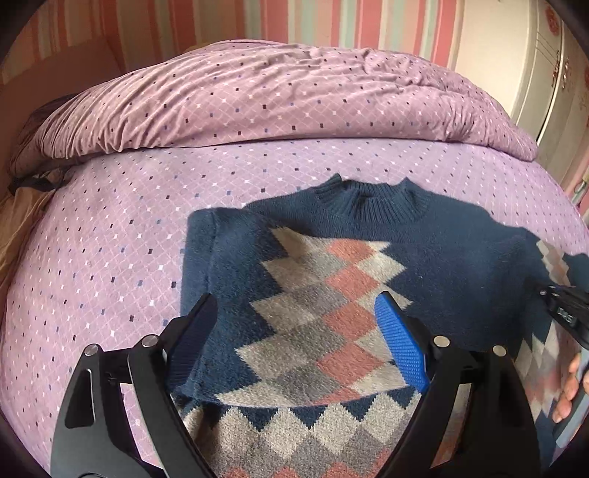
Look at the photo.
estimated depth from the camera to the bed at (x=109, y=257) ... 10.3 in
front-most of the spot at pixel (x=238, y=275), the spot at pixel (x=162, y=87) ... the spot at pixel (x=238, y=275)
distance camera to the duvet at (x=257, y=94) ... 14.6 in
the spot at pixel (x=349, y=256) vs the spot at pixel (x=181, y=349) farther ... the spot at pixel (x=349, y=256)
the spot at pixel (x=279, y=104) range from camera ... 15.0 in
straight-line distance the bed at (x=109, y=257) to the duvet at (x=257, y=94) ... 15.1 in
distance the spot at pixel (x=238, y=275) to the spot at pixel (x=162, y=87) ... 18.3 in
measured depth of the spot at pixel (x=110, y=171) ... 15.3 in
